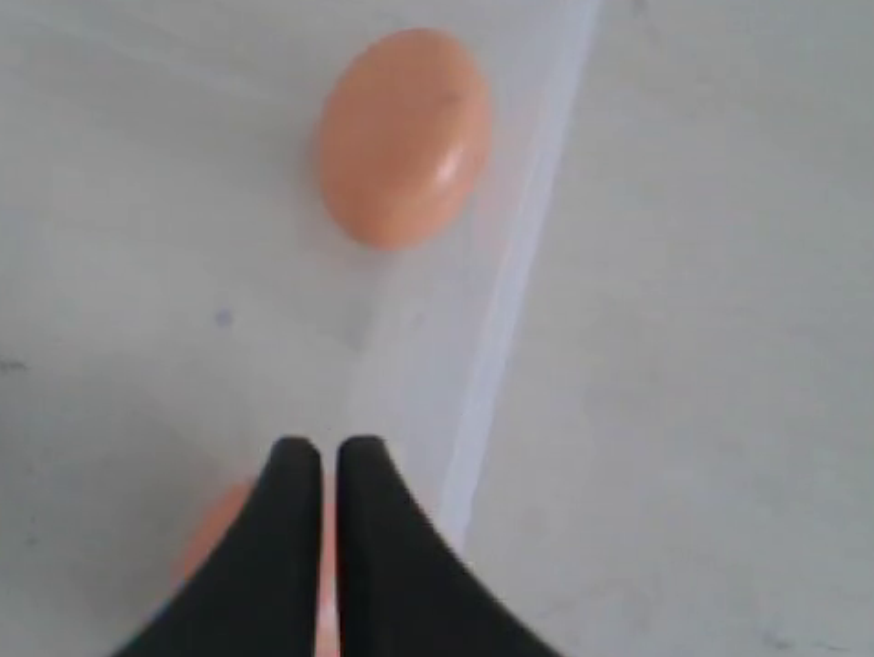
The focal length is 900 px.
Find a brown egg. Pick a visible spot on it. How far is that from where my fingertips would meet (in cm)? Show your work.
Where the fingertips would meet: at (338, 499), depth ≈ 12.0 cm
Brown egg: at (405, 134), depth ≈ 21.0 cm
Ahead = object depth - fingertip depth = 21.0 - 12.0 = 9.0 cm
Right of the fingertips ≈ 1.5 cm
Down from the fingertips ≈ -6.1 cm
Distance = √(ahead² + right² + down²) = √(9.0² + 1.5² + (-6.1)²) = 11.0 cm
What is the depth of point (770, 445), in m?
0.255
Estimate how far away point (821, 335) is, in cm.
26.3
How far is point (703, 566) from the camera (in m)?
0.247
